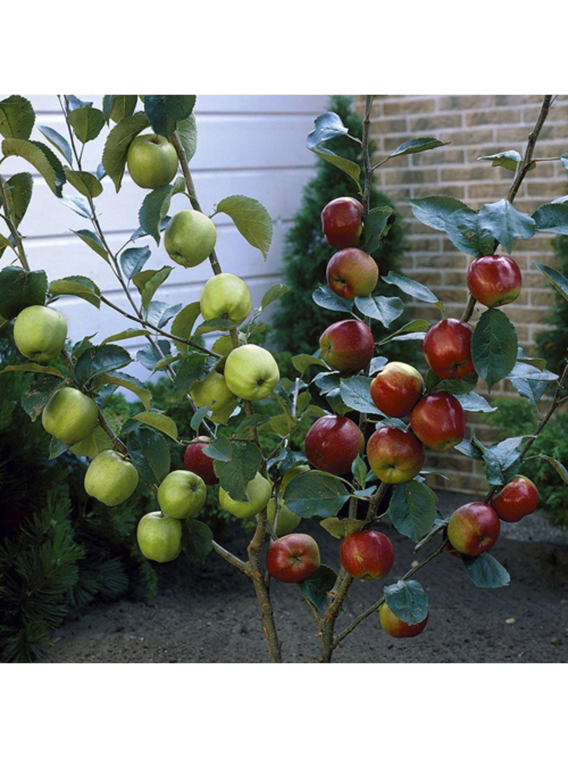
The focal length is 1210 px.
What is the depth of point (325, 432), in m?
1.65
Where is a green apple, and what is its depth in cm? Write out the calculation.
Location: (110, 478)
Edge pixels: (100, 452), (120, 503)
Size in the image = √((120 - 100)² + (503 - 452)²) = 55 px
Physical size ≈ 7.5 cm
Distance = focal length × physical size / size in the image = 1210 × 7.5 / 55 = 165.0 cm
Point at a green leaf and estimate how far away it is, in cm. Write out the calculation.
Location: (494, 346)
Edge pixels: (490, 390), (495, 308)
Size in the image = √((495 - 490)² + (390 - 308)²) = 82 px
Physical size ≈ 9.9 cm
Distance = focal length × physical size / size in the image = 1210 × 9.9 / 82 = 146.1 cm
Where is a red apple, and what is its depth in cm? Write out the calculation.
Location: (449, 348)
Edge pixels: (446, 318), (452, 378)
Size in the image = √((452 - 446)² + (378 - 318)²) = 60 px
Physical size ≈ 7.4 cm
Distance = focal length × physical size / size in the image = 1210 × 7.4 / 60 = 149.2 cm
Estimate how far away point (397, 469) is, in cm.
156.5
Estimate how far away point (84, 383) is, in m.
1.66
